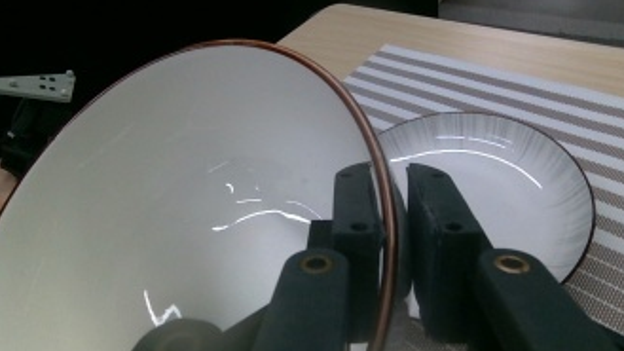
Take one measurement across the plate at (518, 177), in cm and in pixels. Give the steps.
Physical size ≈ 16.4 cm
Opposite edges: (398, 125), (592, 228)
Size in pixels = sqrt((592 - 398)^2 + (228 - 125)^2) = 220 px
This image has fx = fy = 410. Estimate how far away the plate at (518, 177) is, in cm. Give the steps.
Distance from the camera = focal length * physical size / size in pixels = 410 * 16.4 / 220 = 30.6 cm
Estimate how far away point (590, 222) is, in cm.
24.6
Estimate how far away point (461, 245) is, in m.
0.07
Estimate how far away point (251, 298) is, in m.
0.17
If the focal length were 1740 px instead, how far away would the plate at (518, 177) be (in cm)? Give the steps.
Distance from the camera = focal length * physical size / size in pixels = 1740 * 16.4 / 220 = 129.7 cm
